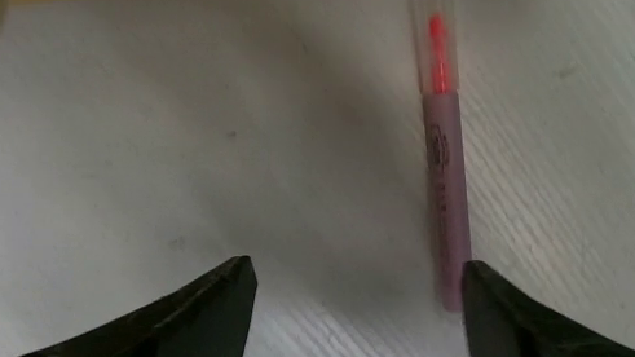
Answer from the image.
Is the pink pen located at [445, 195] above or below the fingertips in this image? above
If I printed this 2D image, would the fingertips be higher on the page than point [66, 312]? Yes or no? yes
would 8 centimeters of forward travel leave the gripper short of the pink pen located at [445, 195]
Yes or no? no
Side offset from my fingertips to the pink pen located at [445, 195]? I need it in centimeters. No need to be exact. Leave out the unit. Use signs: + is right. 3
